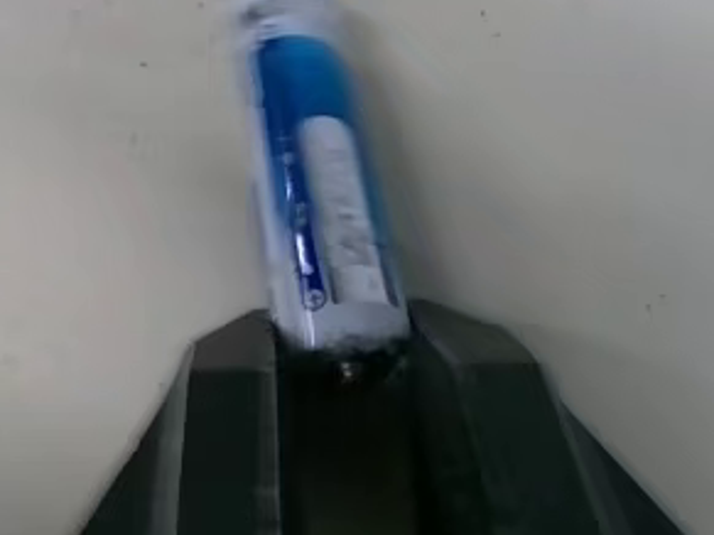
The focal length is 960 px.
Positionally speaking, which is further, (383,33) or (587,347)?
(383,33)

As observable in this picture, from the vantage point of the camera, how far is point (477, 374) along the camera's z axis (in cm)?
7.9

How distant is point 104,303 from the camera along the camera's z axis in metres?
0.106

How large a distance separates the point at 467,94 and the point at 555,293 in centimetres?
3.0

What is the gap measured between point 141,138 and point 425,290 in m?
0.041

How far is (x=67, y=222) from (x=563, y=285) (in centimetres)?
5.7

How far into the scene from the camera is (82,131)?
0.388ft

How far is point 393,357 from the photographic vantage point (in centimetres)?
9.2

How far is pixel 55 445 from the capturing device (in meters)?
0.097

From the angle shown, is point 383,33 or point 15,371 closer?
point 15,371

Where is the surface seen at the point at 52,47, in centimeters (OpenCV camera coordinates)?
(-4.2, -3.0, 12.6)

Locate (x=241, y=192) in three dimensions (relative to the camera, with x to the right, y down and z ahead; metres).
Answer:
(-0.014, -0.009, 0.113)

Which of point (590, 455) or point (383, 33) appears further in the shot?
point (383, 33)

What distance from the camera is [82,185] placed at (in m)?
0.114

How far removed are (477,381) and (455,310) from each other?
0.066ft

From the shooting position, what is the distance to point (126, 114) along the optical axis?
120 mm

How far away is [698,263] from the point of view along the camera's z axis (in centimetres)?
11.1

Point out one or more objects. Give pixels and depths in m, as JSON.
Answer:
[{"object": "battery", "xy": [317, 200], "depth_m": 0.097}]
